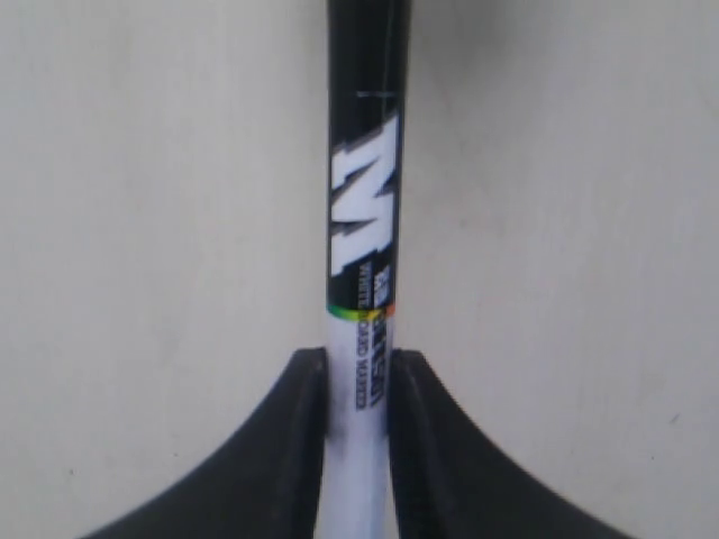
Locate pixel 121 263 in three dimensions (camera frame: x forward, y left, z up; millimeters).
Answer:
(178, 75, -6)

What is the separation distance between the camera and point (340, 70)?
0.298ft

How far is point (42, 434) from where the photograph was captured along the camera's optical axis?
205 millimetres

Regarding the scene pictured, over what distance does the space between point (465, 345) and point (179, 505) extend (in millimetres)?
129

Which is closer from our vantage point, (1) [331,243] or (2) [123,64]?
(1) [331,243]

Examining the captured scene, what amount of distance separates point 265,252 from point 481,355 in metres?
0.08

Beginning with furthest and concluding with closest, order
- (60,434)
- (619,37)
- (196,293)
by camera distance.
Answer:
(60,434)
(196,293)
(619,37)

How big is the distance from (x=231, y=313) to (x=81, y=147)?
0.07 m

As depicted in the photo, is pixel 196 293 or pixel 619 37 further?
pixel 196 293

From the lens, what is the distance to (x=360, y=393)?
10.6 centimetres

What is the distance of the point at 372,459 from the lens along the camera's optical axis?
11.1cm

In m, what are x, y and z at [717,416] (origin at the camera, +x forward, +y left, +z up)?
(0.183, -0.118, -0.056)

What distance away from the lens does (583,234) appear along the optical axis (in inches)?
6.46

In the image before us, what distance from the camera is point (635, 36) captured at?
145mm

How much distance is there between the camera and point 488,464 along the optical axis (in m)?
0.08

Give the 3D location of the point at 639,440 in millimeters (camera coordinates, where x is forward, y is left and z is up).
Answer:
(188, -95, -66)

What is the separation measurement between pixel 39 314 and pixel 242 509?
0.508ft

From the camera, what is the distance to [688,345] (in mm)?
175

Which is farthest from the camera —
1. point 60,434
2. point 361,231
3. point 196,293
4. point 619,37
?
point 60,434

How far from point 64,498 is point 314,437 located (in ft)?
0.57

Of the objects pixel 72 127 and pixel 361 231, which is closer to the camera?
pixel 361 231

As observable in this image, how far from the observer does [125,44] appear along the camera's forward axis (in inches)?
6.09

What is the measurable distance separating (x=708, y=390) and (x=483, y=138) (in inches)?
4.39
